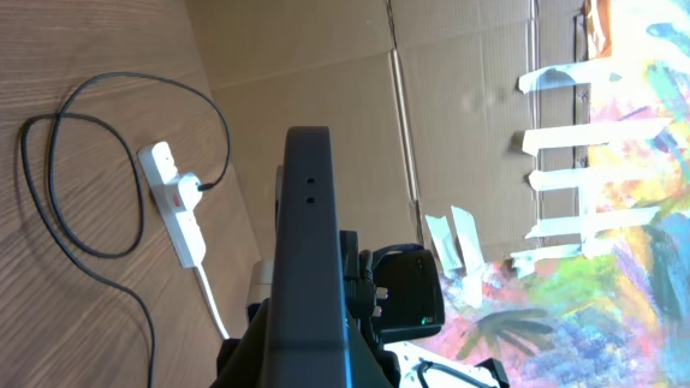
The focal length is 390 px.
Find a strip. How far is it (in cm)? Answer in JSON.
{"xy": [601, 132], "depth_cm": 91.5}
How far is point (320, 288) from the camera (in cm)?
7.5
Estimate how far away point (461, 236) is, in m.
1.022
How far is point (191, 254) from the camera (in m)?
0.630
